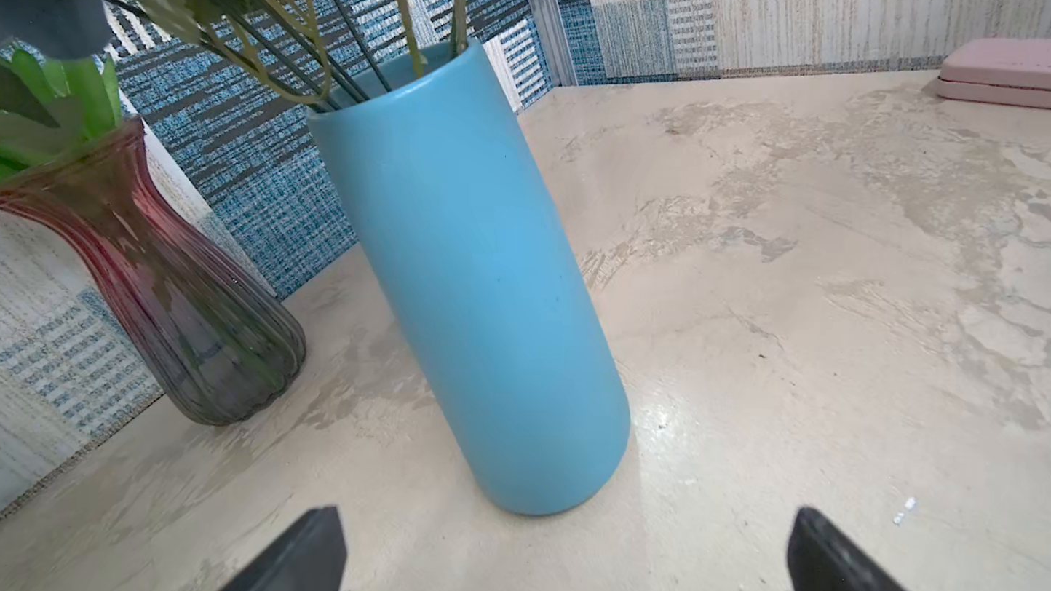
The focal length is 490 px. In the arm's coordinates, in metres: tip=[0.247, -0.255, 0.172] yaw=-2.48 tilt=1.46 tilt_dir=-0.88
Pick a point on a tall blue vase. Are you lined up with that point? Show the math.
Tall blue vase: pixel (472, 287)
Going straight down, the gripper lands: below the image
Gap right in the image ≈ -0.038 m
Gap up in the image ≈ 0.103 m
Image right, in the arm's axes = (cos(yaw), sin(yaw)) = (cos(-2.48), sin(-2.48)) = (-0.789, -0.614)
Image up, in the arm's axes = (-sin(yaw), cos(yaw)) = (0.614, -0.789)
Move = gap right * image right + gap up * image up = -0.038 * (-0.789, -0.614) + 0.103 * (0.614, -0.789) = (0.093, -0.058) m
Target = tip + move = (0.247, -0.255) + (0.093, -0.058) = (0.340, -0.313) m
Distance to move = sqrt(0.093^2 + (-0.058)^2) = 0.110 m
Lined up (within 0.02 m)? 0.110 >= 0.02, so no
